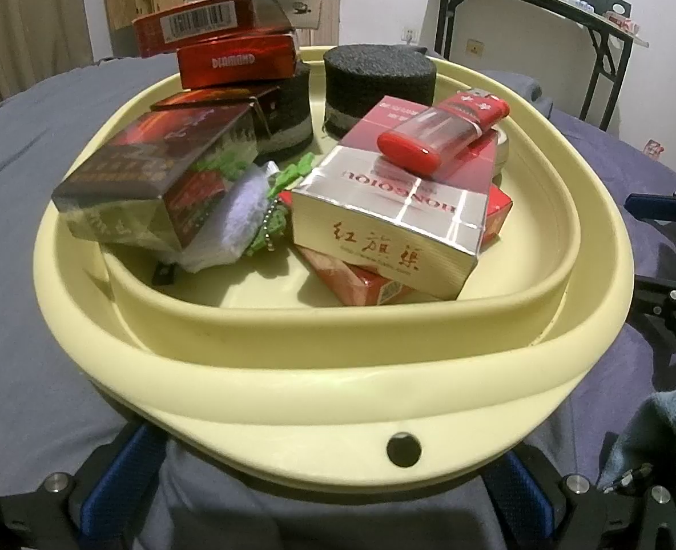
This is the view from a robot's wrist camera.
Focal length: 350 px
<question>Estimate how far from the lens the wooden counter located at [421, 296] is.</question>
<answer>I can't find the wooden counter in this picture.</answer>
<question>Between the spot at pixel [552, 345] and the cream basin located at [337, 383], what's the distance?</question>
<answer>5 centimetres.</answer>
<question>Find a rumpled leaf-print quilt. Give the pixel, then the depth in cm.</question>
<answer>I can't spot any rumpled leaf-print quilt.</answer>
